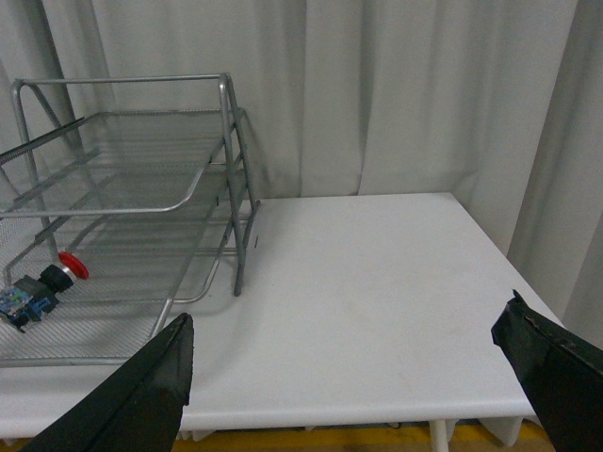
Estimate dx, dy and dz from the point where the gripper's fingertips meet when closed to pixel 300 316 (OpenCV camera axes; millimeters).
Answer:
(-10, 87, 374)

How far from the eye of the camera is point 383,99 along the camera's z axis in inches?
25.26

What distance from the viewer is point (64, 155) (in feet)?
2.125

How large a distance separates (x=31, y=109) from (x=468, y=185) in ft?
2.643

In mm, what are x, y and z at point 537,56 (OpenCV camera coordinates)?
(369, -274, 583)

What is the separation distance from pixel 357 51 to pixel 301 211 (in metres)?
0.292

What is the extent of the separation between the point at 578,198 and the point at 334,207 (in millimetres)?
441

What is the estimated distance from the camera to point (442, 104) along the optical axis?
65.6 centimetres

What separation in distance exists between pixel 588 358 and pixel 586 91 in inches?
28.88

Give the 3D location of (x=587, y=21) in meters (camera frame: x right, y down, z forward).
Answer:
(0.438, -0.322, 0.573)

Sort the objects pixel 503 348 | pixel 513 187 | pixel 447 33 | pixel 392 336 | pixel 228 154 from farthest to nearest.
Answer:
pixel 513 187, pixel 447 33, pixel 228 154, pixel 392 336, pixel 503 348

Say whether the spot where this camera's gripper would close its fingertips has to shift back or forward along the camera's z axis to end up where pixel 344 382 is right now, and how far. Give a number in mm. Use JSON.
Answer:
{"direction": "forward", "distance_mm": 289}

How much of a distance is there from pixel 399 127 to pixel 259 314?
1.383 ft

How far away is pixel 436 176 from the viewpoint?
745 millimetres

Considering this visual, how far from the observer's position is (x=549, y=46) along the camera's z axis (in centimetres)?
56.7

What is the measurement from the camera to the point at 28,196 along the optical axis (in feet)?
1.521

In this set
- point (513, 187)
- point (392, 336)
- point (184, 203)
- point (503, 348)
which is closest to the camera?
point (503, 348)

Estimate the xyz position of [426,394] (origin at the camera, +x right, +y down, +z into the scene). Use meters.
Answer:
(0.125, 0.164, 0.374)

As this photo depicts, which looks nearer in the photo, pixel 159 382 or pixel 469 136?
pixel 159 382

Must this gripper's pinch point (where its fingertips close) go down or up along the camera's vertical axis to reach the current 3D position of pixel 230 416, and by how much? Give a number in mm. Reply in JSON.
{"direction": "down", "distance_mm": 157}

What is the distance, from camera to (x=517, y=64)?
60.2 cm

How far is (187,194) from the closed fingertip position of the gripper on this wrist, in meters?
0.325

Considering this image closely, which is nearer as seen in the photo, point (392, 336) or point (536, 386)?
point (536, 386)

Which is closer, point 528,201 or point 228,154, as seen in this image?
point 228,154

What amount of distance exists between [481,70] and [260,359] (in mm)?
587

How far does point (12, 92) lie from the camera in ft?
1.737

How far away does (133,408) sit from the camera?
7.0cm
